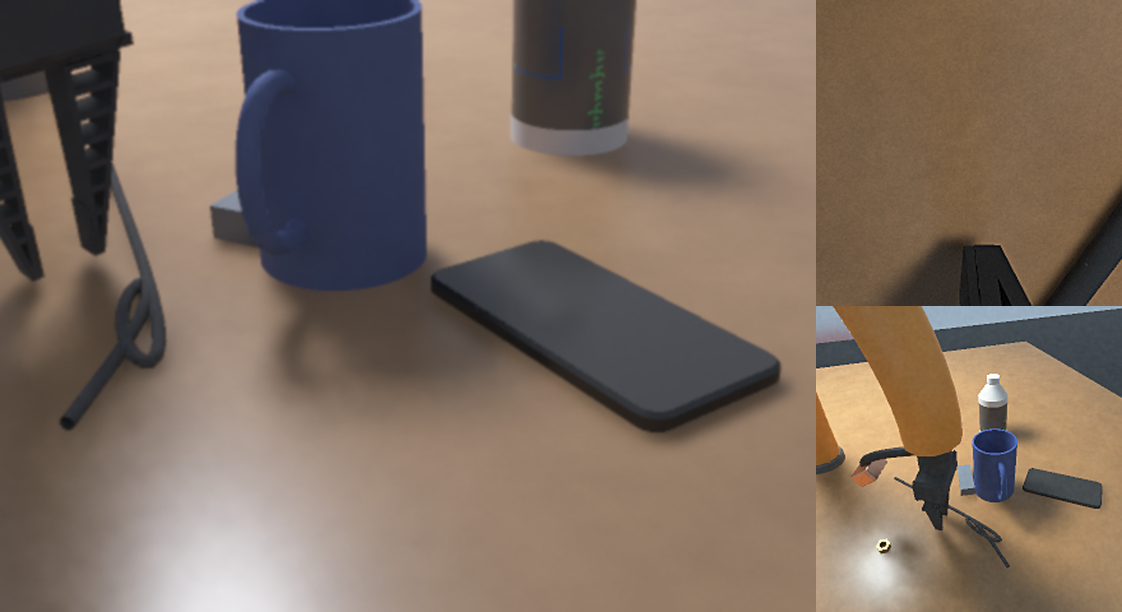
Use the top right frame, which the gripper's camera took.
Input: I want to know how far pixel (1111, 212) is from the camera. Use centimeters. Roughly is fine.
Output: 14
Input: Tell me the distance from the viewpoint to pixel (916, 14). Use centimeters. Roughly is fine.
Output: 12
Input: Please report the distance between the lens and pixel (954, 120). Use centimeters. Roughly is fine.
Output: 13
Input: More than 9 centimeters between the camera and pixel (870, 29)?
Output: yep
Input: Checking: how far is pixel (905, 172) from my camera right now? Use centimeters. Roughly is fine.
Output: 13
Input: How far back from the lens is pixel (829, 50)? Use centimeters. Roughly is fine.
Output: 12
